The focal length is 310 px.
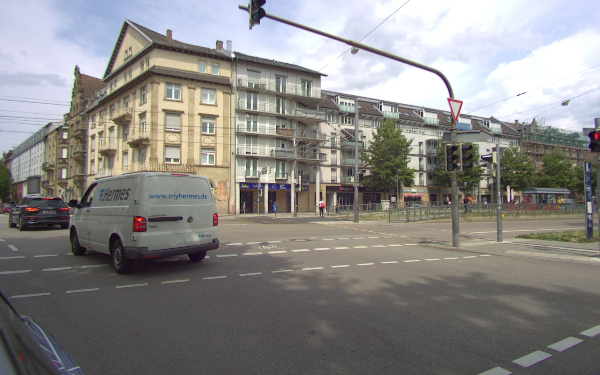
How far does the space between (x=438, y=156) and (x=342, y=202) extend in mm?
18364

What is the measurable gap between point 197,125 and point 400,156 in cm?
2770

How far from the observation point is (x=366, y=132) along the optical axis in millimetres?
51604

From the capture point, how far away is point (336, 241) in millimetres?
11957

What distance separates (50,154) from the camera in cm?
6429

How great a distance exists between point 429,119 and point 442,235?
4962cm

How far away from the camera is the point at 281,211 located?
44.5 meters

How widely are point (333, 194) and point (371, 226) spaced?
2888cm

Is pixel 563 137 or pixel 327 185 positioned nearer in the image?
pixel 327 185

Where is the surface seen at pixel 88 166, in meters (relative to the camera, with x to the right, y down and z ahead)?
(-32.71, -3.02, 49.20)

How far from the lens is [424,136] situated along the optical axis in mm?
56965

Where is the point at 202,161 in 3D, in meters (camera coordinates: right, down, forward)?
(-11.04, -2.91, 37.01)

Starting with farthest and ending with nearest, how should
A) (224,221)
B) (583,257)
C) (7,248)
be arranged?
(7,248) → (583,257) → (224,221)

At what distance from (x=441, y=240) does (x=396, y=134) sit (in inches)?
1359

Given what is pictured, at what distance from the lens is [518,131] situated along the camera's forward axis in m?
69.4

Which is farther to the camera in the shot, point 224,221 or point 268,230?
point 268,230

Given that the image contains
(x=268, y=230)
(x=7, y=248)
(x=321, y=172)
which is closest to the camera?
(x=7, y=248)

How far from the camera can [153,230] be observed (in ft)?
17.8

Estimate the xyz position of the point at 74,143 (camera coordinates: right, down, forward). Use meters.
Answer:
(-36.32, -6.85, 51.22)

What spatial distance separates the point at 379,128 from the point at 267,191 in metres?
24.5

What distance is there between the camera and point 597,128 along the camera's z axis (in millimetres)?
7942

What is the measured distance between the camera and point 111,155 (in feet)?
135

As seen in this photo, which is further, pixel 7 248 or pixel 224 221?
pixel 7 248
